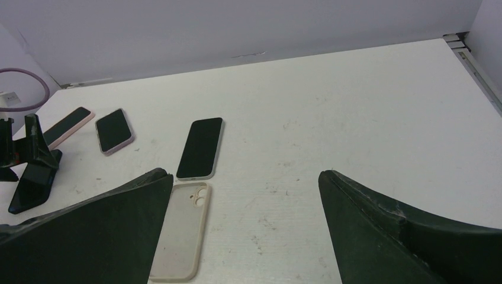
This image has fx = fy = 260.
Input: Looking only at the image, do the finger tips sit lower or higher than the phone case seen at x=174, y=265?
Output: The finger tips are higher in the image.
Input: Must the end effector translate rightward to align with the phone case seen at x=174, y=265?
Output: no
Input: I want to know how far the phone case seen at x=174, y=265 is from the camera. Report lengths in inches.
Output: It's about 13.9 inches away.
